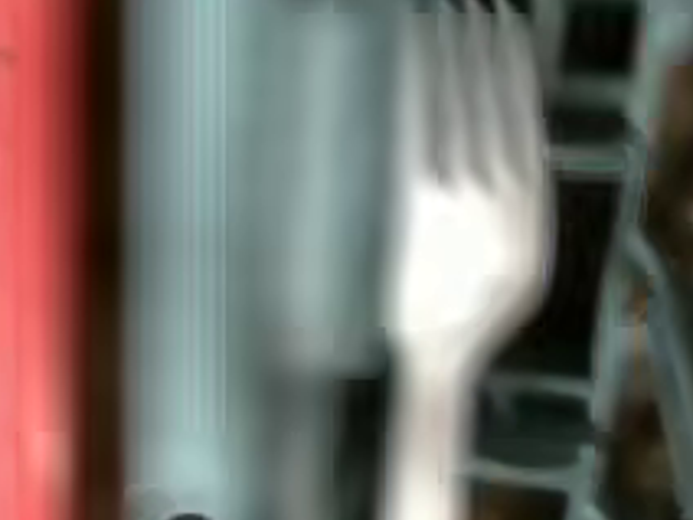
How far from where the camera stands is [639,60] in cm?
16.6

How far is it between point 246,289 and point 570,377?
9.7 cm

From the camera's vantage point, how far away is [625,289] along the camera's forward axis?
180 millimetres

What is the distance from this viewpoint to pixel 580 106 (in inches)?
6.67

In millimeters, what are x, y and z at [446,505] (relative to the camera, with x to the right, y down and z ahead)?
(16, 37, 164)

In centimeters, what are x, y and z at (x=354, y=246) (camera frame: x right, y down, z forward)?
(0.1, -0.2, 13.7)

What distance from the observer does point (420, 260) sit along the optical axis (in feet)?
0.48

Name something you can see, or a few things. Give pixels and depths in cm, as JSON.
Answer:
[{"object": "white fork", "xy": [456, 302], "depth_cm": 14.8}]

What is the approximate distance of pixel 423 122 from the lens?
140 millimetres

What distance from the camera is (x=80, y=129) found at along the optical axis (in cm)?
20.1

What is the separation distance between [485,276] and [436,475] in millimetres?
34

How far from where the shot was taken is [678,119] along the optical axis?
7.00 inches

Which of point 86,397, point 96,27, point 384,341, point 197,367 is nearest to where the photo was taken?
point 197,367

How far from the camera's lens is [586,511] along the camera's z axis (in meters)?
0.20

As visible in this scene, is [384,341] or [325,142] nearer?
[325,142]

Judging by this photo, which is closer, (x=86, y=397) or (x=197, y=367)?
(x=197, y=367)

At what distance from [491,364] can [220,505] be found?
0.09 meters

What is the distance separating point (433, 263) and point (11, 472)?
12.7cm
